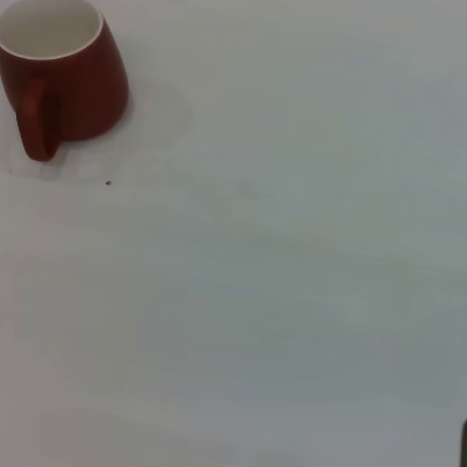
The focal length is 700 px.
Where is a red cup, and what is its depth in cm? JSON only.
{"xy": [63, 76], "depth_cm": 52.0}
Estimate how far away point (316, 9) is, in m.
0.674
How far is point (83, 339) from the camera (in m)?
0.487
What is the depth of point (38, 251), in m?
0.523
